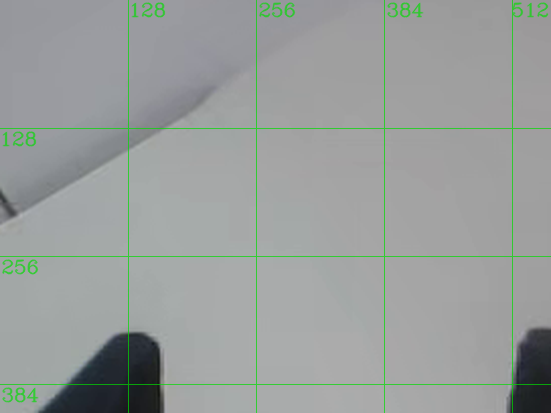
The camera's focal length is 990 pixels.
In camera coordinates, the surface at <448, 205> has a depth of 0.649 m.
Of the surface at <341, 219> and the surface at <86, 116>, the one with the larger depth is the surface at <86, 116>.
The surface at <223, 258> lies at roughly 0.705 m from the camera.
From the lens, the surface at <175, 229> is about 0.759 m away.
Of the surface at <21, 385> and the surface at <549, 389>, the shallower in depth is the surface at <549, 389>.
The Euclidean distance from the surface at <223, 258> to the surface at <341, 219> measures 0.088 m.
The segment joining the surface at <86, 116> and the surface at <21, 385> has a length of 0.288 m.
